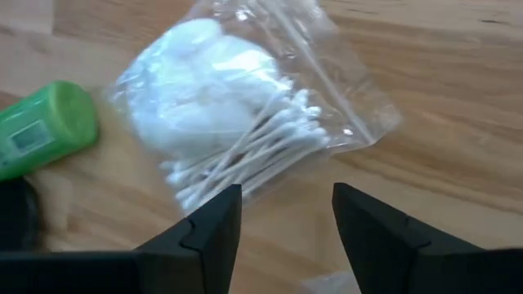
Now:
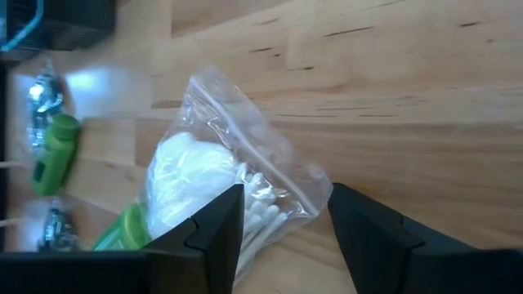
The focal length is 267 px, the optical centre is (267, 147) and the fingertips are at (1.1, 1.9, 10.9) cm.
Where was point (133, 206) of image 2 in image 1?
[58, 84]
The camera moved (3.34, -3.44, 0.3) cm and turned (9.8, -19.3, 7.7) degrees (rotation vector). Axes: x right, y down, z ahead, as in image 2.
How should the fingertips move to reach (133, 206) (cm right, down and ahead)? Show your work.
In image 1: (58, 84)
Lens distortion: small
Without the rotation = (58, 84) rotated by (-9.8, 19.3, -7.7) degrees = (176, 155)
Disparity in y = 155 - 206 = -51 px
Pixels from centre = 155 - 147 = 8 px
Depth = (focal length * move down - pixels from centre * move ahead) / disparity = (267 * (-3.44) - 8 * 0.3) / (-51) = (-918.48 - 2.4) / (-51) = -920.88 / (-51) = 18.1 cm
Right of the camera = (x - centre x) * depth / focal length = (133 - 267) * 18.1 / 267 = -9.1 cm
Down from the camera = (y - centre y) * depth / focal length = (206 - 147) * 18.1 / 267 = 4.0 cm
Offset = (right, down, depth) - fingertips = (-9.1, 4.0, 18.1) - (1.1, 1.9, 10.9) = (-10.2, 2.1, 7.2) cm
Between the fingers? no
